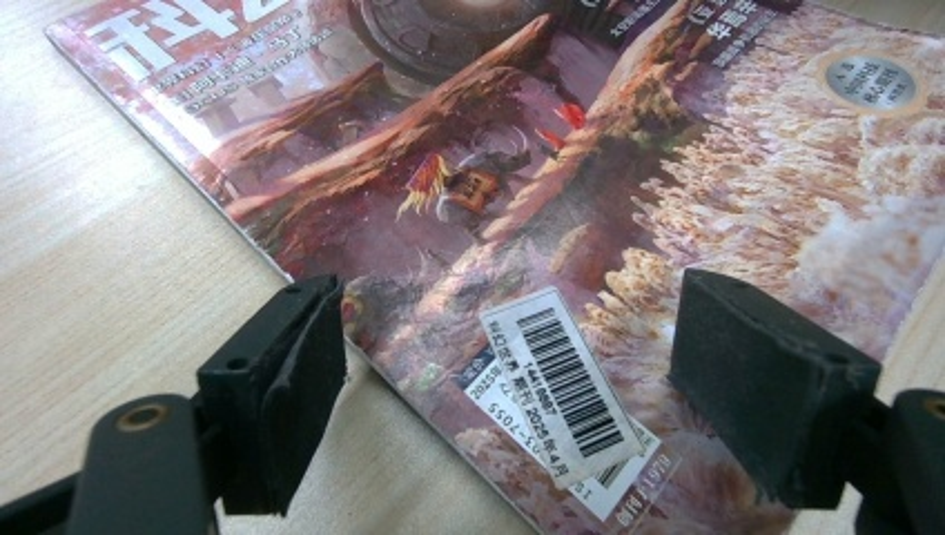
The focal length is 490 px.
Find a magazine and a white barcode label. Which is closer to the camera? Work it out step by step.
Magazine: at (493, 157), depth ≈ 13.6 cm
White barcode label: at (582, 429), depth ≈ 10.0 cm
Compare the depths: 10.0 < 13.6
Answer: white barcode label
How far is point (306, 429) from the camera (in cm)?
7.5
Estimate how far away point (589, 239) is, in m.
0.121
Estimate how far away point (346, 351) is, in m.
0.113
